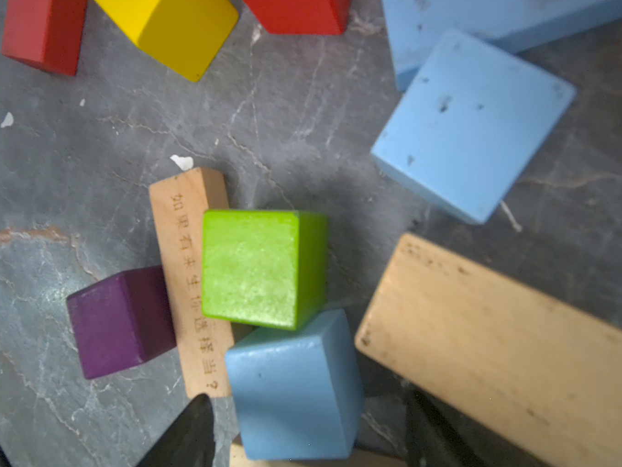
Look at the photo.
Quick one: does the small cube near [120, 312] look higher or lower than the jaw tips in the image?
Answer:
Higher
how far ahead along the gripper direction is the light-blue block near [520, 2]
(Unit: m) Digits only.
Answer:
0.029
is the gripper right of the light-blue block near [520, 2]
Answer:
No
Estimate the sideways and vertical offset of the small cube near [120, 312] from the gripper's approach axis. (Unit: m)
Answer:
0.062 left and 0.021 up
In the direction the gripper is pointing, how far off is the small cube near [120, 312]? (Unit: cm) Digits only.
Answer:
1.6
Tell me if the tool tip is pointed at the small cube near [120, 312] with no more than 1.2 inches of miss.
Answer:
No
